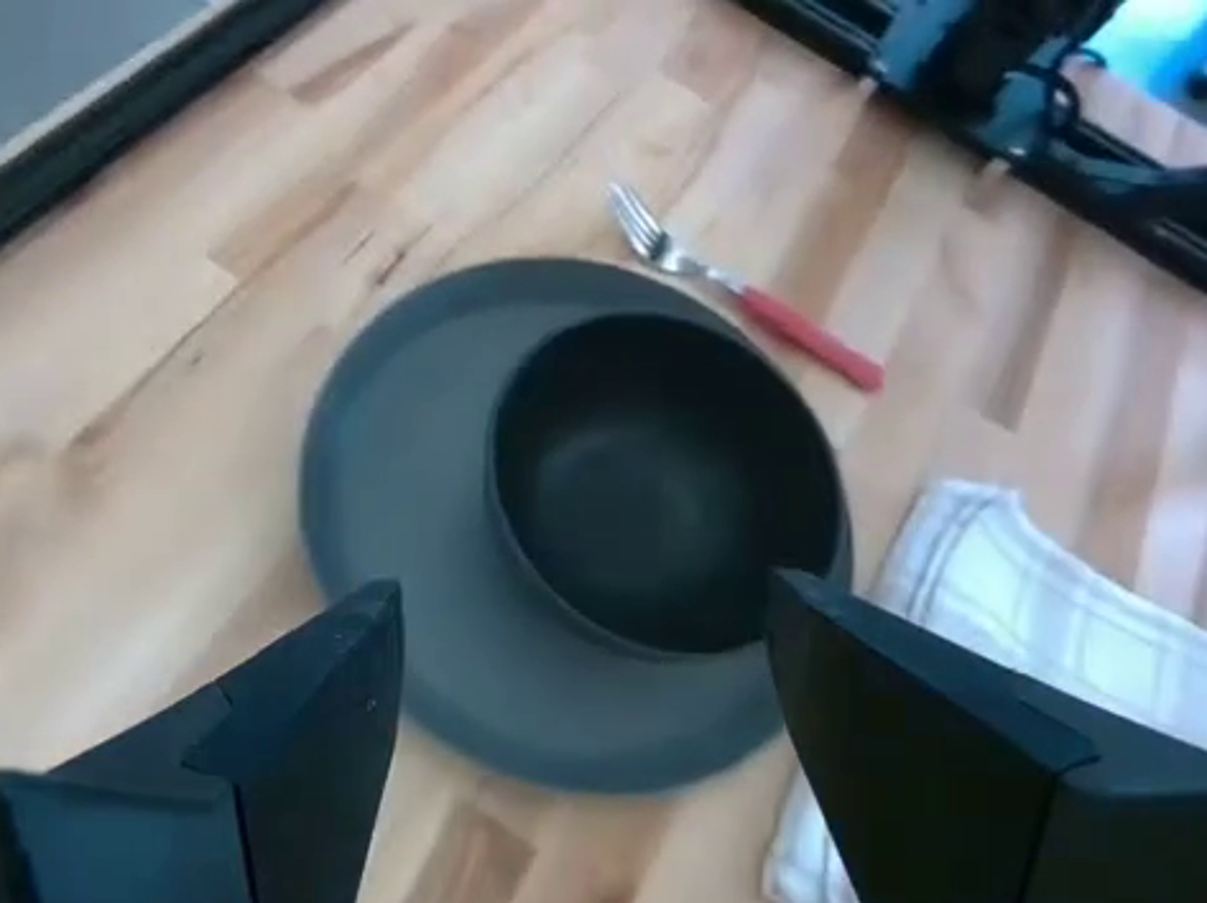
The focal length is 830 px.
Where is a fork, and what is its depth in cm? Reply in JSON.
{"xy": [654, 243], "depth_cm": 48.1}
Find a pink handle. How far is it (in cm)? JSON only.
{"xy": [771, 315], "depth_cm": 47.4}
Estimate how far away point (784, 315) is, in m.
0.476
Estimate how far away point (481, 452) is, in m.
0.400
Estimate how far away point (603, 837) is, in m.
0.342
